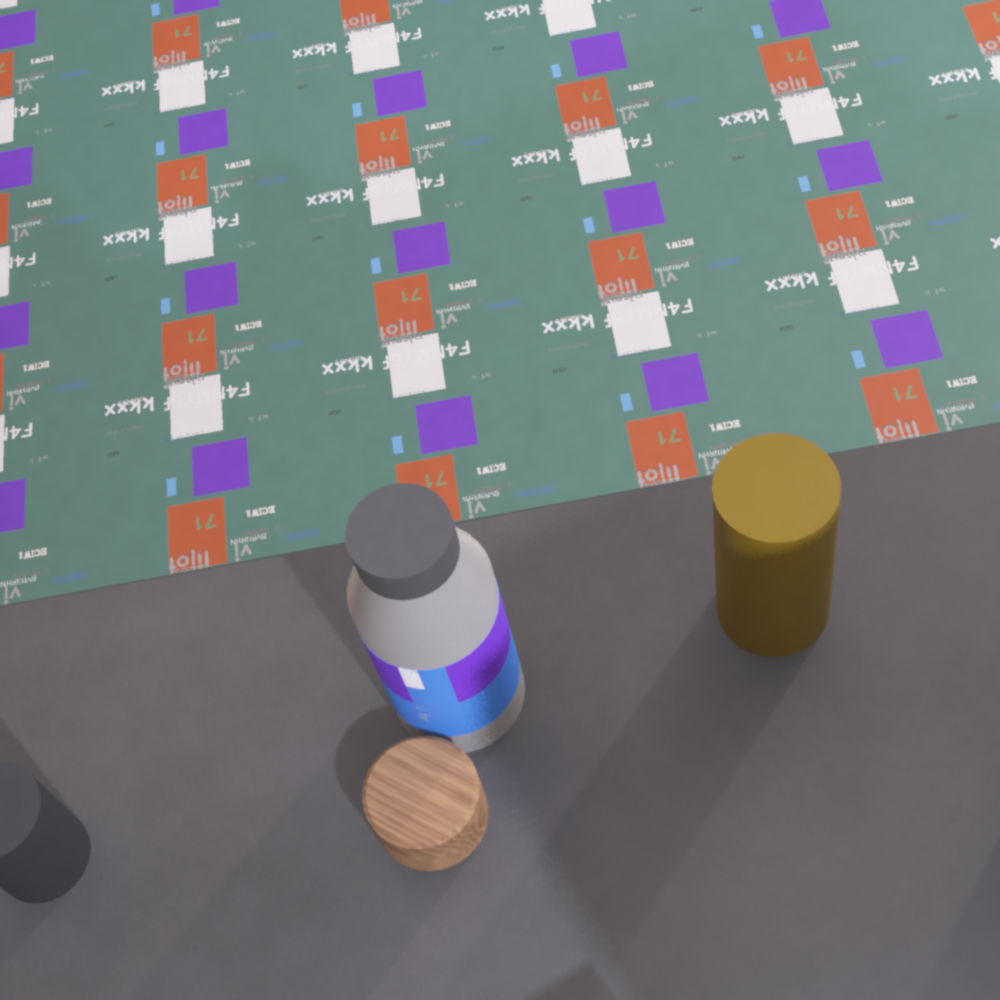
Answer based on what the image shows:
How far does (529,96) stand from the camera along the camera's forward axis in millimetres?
1770

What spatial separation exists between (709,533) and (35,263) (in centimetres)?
134.1

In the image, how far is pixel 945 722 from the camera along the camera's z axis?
1.680 ft

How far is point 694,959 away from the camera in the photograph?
0.48 metres

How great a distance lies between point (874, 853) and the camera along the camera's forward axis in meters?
0.49

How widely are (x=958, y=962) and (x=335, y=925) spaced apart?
0.19 m

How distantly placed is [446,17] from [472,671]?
1.49m

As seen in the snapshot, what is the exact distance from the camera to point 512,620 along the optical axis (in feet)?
1.80

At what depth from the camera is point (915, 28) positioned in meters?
1.75

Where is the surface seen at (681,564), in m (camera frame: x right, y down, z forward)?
(0.062, 0.022, 0.552)

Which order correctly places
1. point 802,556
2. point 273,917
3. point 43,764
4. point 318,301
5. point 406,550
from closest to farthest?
point 406,550, point 802,556, point 273,917, point 43,764, point 318,301

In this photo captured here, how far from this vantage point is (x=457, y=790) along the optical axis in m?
0.50

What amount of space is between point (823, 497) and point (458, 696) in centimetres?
12.4

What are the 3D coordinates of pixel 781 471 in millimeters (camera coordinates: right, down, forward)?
(82, -8, 475)

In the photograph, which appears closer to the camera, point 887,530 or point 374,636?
point 374,636

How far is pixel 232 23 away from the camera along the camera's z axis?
1.89 metres

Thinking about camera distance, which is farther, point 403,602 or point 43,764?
point 43,764
